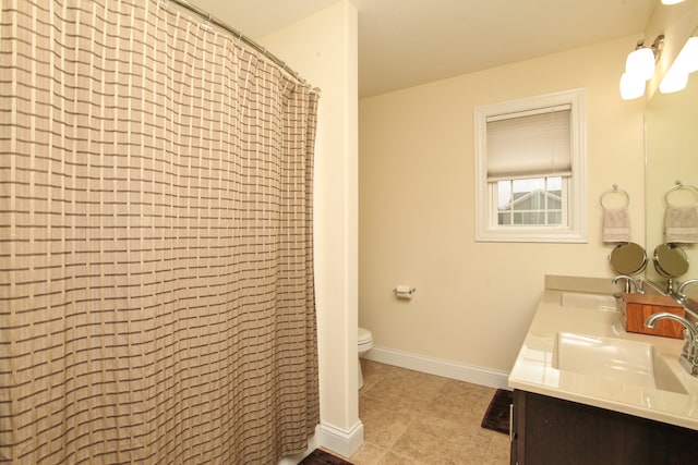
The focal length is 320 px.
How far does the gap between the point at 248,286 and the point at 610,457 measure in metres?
1.30

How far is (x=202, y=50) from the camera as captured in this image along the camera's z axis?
1.18 m

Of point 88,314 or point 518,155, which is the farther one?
point 518,155

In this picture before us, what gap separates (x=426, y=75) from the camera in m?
2.53

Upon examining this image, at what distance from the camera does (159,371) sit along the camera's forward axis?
1012mm

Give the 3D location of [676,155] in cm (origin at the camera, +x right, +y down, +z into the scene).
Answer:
(155, -37, 151)

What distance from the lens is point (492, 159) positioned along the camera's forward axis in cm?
245

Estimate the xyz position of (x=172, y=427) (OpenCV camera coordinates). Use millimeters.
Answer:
(-583, 646, 1057)

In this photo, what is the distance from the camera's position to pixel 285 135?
1.62 meters

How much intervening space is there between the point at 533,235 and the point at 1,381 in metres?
2.61

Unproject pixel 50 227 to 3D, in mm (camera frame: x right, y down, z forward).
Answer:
(-750, -14, 803)

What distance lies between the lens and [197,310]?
115 cm

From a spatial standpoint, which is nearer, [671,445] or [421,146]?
[671,445]

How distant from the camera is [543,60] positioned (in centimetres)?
222

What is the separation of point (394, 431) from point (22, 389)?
174cm

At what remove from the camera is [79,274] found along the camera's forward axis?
0.87 meters

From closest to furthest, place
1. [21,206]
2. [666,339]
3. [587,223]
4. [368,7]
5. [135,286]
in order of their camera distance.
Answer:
[21,206], [135,286], [666,339], [368,7], [587,223]

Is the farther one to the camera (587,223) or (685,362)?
(587,223)

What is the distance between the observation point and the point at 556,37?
2010mm

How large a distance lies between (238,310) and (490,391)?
200cm

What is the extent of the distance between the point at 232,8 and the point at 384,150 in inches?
61.5

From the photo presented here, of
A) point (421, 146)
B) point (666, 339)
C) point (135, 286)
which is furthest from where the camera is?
point (421, 146)

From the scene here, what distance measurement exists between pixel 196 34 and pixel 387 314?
7.94ft
